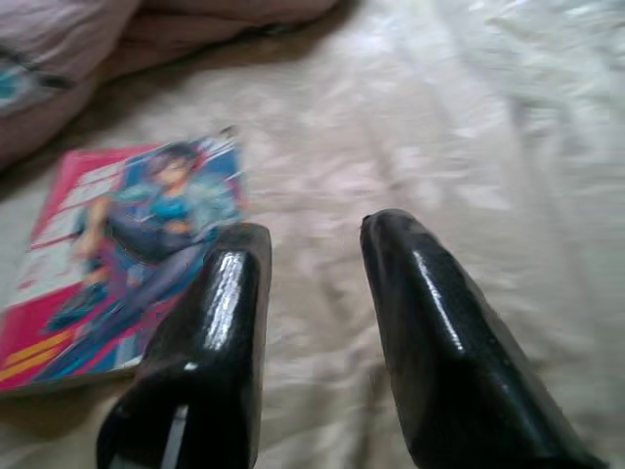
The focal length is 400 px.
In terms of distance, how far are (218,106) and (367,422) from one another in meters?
0.324

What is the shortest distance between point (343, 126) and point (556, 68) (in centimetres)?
29.3

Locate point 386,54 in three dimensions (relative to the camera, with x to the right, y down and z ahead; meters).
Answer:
(0.094, -0.218, 0.482)

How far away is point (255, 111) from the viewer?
1.272 ft

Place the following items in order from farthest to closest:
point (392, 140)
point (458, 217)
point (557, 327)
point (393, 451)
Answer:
point (392, 140), point (458, 217), point (557, 327), point (393, 451)

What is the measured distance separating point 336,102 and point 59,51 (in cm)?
24.9

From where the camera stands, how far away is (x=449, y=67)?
1.503ft

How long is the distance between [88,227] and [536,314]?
29.1 centimetres

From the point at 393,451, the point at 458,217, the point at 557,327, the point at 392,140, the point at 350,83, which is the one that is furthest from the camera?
the point at 350,83

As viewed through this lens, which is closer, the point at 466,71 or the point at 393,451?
the point at 393,451

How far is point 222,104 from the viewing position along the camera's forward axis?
398mm

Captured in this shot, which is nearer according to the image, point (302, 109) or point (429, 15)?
point (302, 109)

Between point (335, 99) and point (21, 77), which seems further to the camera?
point (335, 99)

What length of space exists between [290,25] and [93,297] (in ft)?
1.462

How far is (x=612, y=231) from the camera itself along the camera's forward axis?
27.8cm

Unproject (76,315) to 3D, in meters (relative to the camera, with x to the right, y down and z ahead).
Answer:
(-0.131, 0.048, 0.217)

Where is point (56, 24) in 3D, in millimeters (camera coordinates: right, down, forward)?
(-212, -171, 325)

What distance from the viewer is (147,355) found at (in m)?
0.065

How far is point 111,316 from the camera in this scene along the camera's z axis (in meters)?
0.216

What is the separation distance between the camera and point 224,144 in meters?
0.332

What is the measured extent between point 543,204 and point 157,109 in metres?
0.356

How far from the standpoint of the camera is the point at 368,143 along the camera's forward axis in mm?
353

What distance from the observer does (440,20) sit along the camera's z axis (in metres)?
0.558
